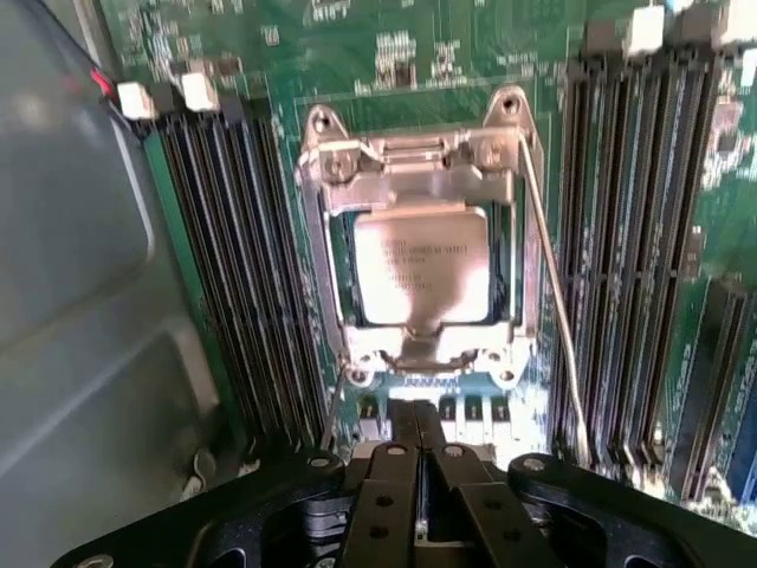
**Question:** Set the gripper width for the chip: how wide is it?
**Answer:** 4.4 cm

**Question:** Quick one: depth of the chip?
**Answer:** 15.3 cm

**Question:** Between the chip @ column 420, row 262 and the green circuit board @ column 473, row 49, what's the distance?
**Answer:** 6.5 cm

